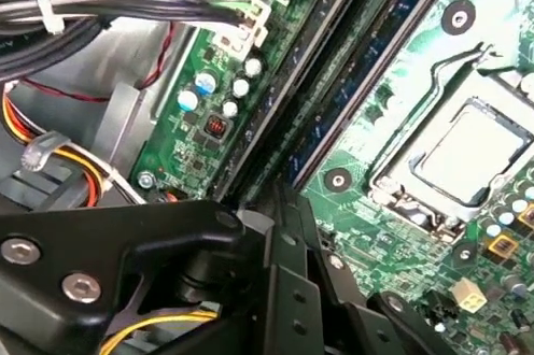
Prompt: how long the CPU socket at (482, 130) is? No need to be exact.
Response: I'd say 7 cm.

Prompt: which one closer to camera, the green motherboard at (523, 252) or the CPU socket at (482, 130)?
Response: The CPU socket is closer.

